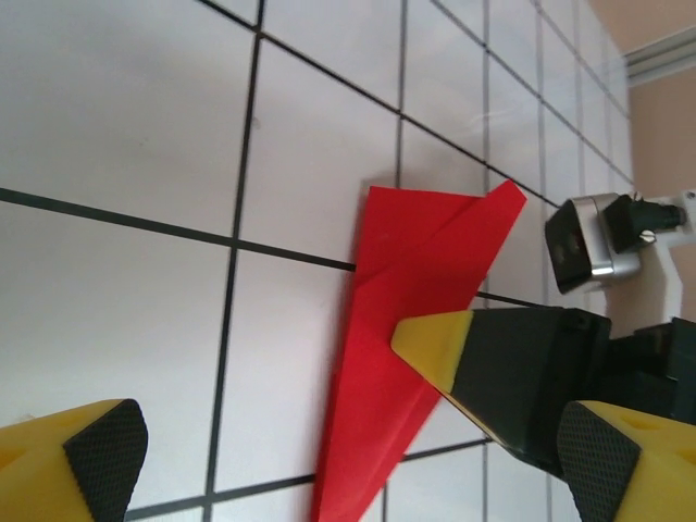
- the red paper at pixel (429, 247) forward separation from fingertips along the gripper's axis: 15.3 cm
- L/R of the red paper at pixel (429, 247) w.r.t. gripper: right
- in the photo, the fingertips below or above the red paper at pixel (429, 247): below
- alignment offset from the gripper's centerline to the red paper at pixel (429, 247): 4.4 cm right, 2.7 cm down
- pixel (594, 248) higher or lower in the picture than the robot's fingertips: higher
